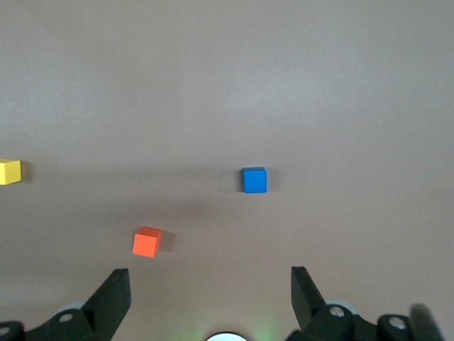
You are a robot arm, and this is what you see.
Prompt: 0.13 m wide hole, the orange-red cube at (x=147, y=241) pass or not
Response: yes

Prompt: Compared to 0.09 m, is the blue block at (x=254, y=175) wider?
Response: no

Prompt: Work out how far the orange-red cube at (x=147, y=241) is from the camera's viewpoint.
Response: The camera's distance to the orange-red cube at (x=147, y=241) comes out to 0.622 m.

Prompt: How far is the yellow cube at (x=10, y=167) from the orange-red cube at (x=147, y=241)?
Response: The yellow cube at (x=10, y=167) and the orange-red cube at (x=147, y=241) are 0.351 m apart.

